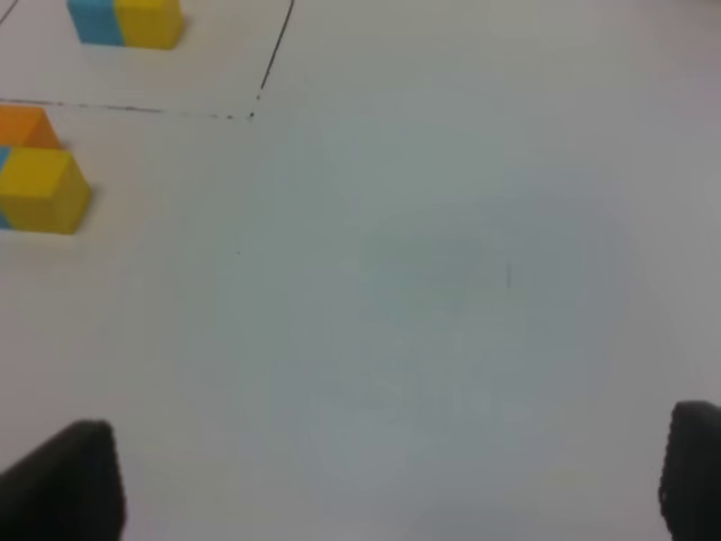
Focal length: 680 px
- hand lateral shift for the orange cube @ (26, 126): Left 21.6 centimetres.
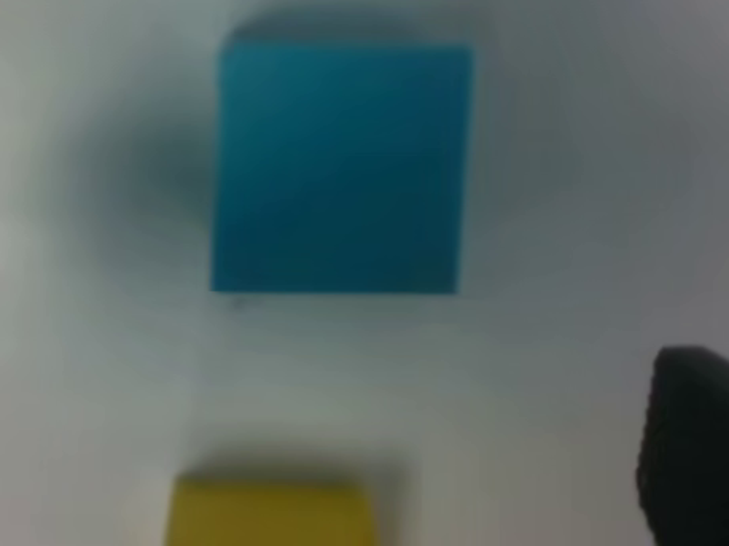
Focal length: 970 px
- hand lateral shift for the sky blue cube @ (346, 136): Right 1.5 centimetres.
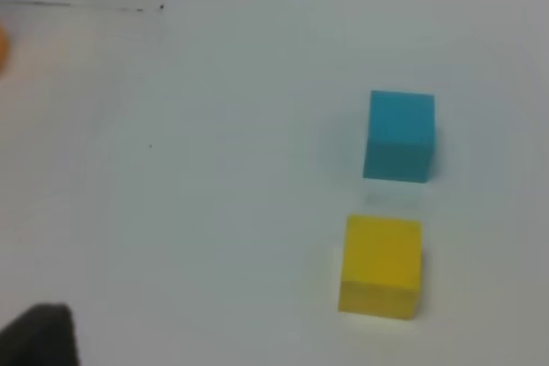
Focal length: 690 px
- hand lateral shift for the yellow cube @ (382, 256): Right 5.1 centimetres.
